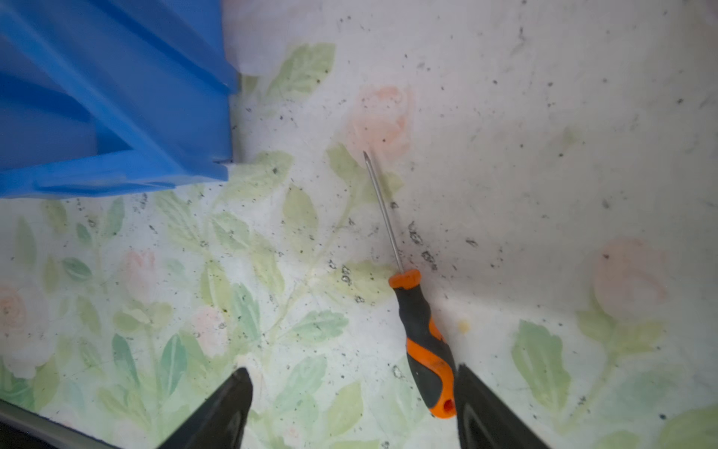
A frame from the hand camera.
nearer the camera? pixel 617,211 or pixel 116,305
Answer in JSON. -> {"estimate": "pixel 617,211"}
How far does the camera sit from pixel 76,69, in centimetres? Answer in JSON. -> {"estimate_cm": 8.5}
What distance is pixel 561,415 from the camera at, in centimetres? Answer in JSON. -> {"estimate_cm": 14.6}
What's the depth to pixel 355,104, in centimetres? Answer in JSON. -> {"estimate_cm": 15.8}
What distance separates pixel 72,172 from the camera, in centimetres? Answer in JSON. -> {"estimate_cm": 14.2}
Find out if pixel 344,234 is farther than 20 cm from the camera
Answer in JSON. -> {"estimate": false}
